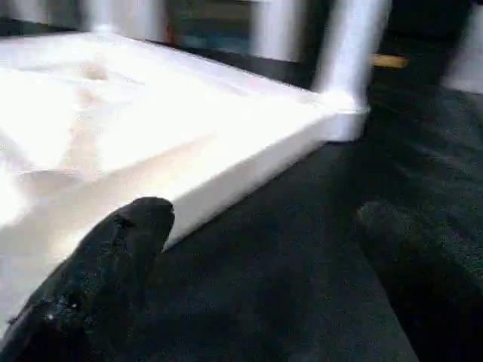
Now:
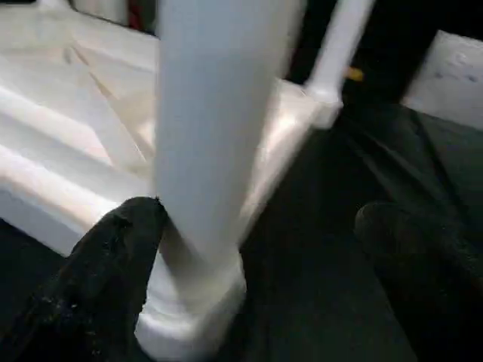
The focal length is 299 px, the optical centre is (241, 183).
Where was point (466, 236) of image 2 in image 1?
out of view
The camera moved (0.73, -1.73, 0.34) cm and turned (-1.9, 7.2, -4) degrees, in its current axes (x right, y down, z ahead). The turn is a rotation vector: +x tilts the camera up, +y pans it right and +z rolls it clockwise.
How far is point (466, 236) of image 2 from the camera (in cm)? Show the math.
Match in image 1: out of view, so can't triangulate
Depth ≈ 27.8 cm
